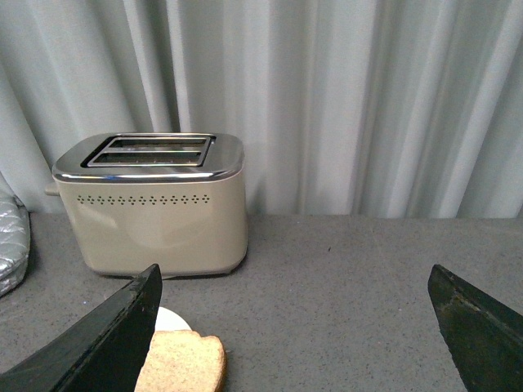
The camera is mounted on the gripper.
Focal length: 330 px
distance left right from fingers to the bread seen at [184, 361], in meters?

left: 0.092

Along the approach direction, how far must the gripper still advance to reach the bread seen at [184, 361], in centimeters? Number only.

13.9

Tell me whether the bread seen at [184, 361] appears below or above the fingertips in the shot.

Below

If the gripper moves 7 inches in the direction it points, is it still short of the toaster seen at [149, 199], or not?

Yep

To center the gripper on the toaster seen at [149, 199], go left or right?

left

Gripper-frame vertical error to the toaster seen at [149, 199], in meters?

down: 0.136

